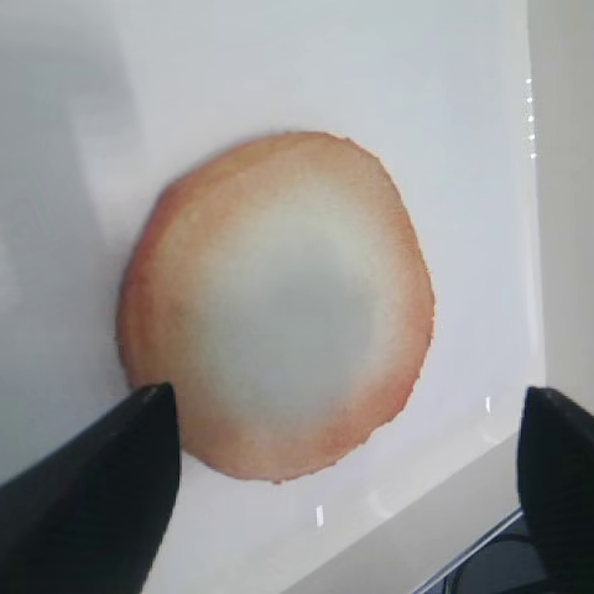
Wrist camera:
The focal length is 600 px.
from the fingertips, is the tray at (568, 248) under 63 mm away no
